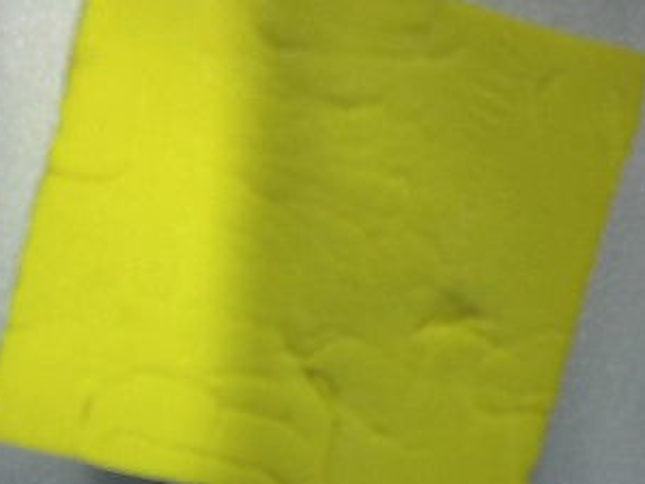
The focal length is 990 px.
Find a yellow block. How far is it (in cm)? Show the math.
Location: (319, 216)
Edge pixels: (48, 170), (580, 303)
Apparent size = √((580 - 48)² + (303 - 170)²) = 548 px
True size ≈ 6.0 cm
Distance from the camera = focal length · true size / apparent size = 990 · 6.0 / 548 = 10.8 cm
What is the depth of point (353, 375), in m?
0.11
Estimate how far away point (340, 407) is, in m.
0.11
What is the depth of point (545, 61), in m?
0.11
